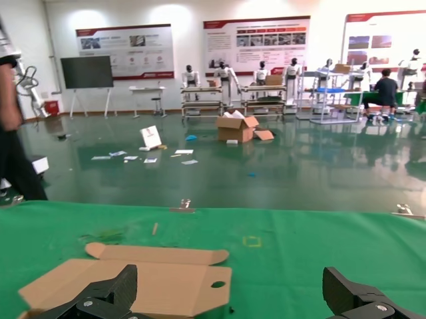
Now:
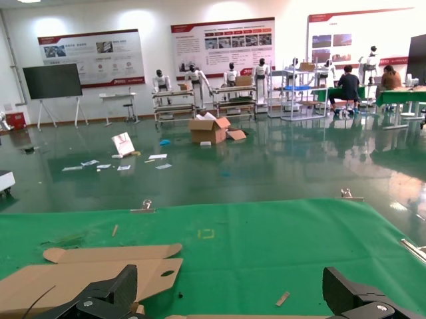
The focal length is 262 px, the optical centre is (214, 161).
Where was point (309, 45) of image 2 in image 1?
[345, 46]
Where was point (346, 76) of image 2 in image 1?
[383, 80]
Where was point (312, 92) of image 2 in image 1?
[345, 95]
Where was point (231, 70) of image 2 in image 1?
[261, 68]
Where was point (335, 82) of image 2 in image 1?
[370, 85]
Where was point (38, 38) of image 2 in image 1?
[76, 30]
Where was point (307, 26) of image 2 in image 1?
[344, 26]
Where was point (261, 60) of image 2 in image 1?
[294, 59]
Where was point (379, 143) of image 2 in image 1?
[414, 153]
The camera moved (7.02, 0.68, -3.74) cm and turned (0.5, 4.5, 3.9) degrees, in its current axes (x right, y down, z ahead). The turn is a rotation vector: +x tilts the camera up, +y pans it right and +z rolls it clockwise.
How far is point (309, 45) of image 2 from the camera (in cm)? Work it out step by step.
Same point in image 1: (345, 46)
Lens distortion: small
With the camera's turn undone = (345, 46) rotated by (-0.5, -4.5, -3.9) degrees = (312, 45)
Disparity in x = 312 - 309 = 3 px, too small to triangulate
Depth ≈ 614.2 cm
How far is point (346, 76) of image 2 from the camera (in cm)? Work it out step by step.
Same point in image 1: (383, 80)
Lens distortion: small
With the camera's turn undone = (383, 80) rotated by (-0.5, -4.5, -3.9) degrees = (349, 76)
Disparity in x = 349 - 346 = 3 px, too small to triangulate
Depth ≈ 575.2 cm
